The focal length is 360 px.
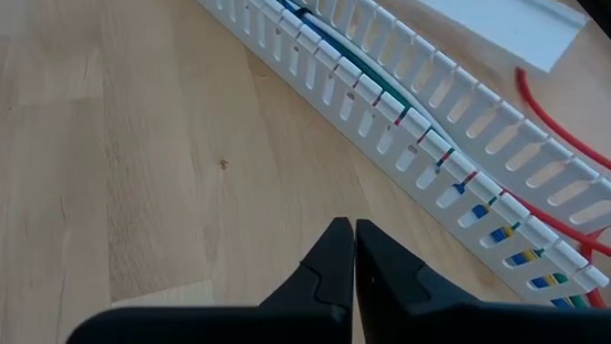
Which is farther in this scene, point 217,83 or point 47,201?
point 217,83

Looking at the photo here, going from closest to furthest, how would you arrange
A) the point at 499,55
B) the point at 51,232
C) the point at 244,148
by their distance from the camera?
the point at 51,232 → the point at 244,148 → the point at 499,55

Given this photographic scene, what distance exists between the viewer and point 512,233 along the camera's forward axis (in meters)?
0.168

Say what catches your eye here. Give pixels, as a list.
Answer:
- cables (387,83)

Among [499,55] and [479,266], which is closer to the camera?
[479,266]

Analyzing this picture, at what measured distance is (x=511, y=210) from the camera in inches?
6.38

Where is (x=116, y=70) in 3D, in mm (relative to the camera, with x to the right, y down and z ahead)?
(-118, -64, 225)

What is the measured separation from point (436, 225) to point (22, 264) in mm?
208

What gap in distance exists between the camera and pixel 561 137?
9.57 inches

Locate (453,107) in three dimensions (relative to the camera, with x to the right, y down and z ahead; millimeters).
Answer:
(92, -40, 219)

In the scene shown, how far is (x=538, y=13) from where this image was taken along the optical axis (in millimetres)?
298

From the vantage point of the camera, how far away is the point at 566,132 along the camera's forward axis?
0.241 m

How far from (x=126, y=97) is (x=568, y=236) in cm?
27.4

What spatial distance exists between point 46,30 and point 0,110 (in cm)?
6.2

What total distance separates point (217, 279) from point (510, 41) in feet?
0.897

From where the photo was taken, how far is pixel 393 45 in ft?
0.725

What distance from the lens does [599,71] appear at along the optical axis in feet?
0.957

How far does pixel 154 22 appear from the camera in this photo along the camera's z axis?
0.246 m
